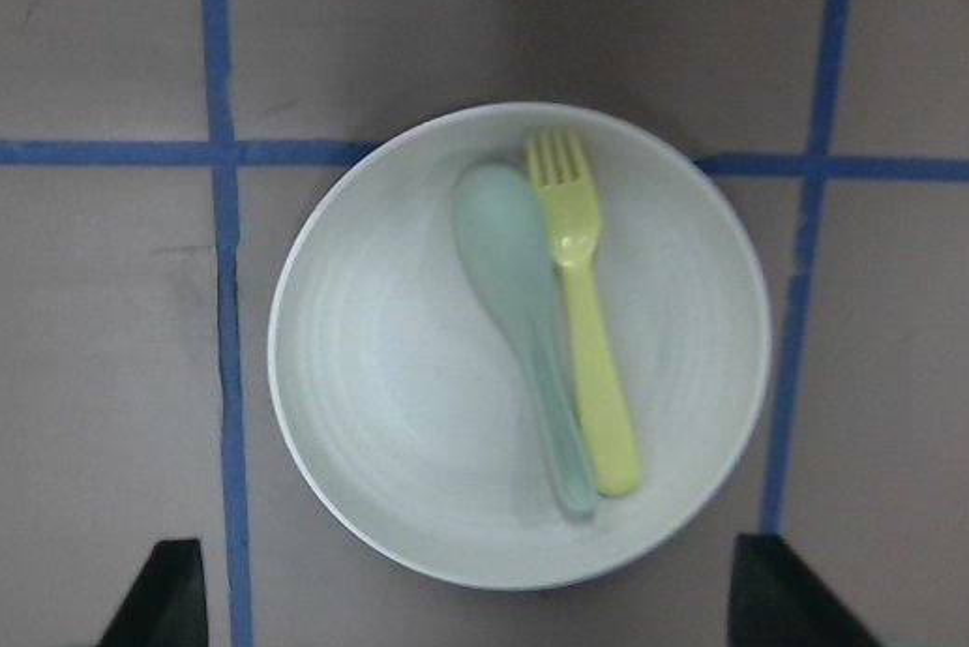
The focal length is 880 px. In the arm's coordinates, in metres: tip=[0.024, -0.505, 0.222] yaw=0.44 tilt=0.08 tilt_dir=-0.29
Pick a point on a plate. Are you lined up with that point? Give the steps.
Plate: pixel (398, 389)
Going straight down, the gripper lands at: (410, 310)
Offset right in the image ≈ -0.005 m
Offset up in the image ≈ -0.034 m
Image right, in the arm's axes = (cos(yaw), sin(yaw)) = (cos(0.44), sin(0.44)) = (0.905, 0.426)
Image up, in the arm's axes = (-sin(yaw), cos(yaw)) = (-0.426, 0.905)
Move = offset right * image right + offset up * image up = -0.005 * (0.905, 0.426) + (-0.034) * (-0.426, 0.905) = (0.010, -0.033) m
New position = tip + move = (0.024, -0.505) + (0.010, -0.033) = (0.034, -0.538) m
Length of the move = sqrt(0.010^2 + (-0.033)^2) = 0.034 m
Lined up (within 0.02 m)? 0.034 >= 0.02, so no
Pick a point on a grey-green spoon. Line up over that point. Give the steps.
Grey-green spoon: pixel (503, 239)
Going straight down, the gripper lands at: (410, 310)
Offset right in the image ≈ 0.037 m
Offset up in the image ≈ 0.029 m
Image right, in the arm's axes = (cos(yaw), sin(yaw)) = (cos(0.44), sin(0.44)) = (0.905, 0.426)
Image up, in the arm's axes = (-sin(yaw), cos(yaw)) = (-0.426, 0.905)
Move = offset right * image right + offset up * image up = 0.037 * (0.905, 0.426) + 0.029 * (-0.426, 0.905) = (0.021, 0.042) m
New position = tip + move = (0.024, -0.505) + (0.021, 0.042) = (0.045, -0.463) m
Length of the move = sqrt(0.021^2 + 0.042^2) = 0.047 m
Lined up before moving (within 0.02 m)? 0.047 >= 0.02, so no
